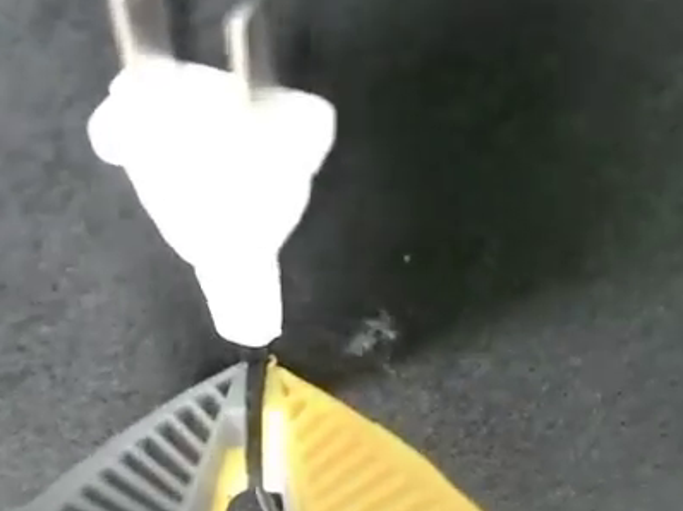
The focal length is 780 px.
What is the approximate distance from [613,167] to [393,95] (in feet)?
0.116

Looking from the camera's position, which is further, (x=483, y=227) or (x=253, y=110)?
(x=483, y=227)

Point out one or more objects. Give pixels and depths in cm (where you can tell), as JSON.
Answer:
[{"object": "white two-prong plug", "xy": [211, 191], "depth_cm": 10.2}, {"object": "dark cord", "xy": [254, 426]}]

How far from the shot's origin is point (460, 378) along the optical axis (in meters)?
0.143

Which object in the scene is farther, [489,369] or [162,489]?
[489,369]

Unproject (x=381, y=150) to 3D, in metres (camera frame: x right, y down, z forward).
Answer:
(0.006, -0.015, 0.113)

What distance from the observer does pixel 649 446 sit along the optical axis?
0.158 meters

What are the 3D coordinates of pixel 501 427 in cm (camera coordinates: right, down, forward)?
(3.1, 3.3, 15.2)

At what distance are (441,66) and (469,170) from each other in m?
0.017

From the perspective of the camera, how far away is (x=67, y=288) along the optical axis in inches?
4.96

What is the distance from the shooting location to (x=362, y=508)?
0.097 m

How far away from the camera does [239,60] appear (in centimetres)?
9.9

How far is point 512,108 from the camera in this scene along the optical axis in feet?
0.363

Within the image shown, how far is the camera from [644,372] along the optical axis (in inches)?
5.71

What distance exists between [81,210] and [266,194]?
0.033m

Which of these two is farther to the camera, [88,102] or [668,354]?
[668,354]

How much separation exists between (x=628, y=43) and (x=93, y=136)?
0.237 ft

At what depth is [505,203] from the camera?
12.0 cm
